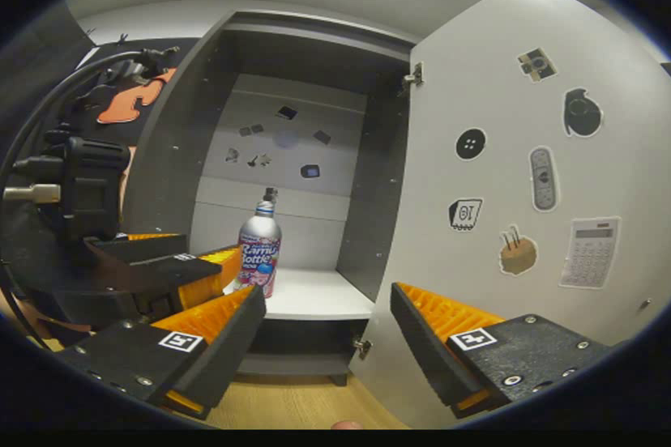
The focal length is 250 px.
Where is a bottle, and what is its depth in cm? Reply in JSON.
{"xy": [261, 232], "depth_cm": 36.0}
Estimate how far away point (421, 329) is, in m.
0.09
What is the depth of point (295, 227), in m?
0.63
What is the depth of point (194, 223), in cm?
55.8
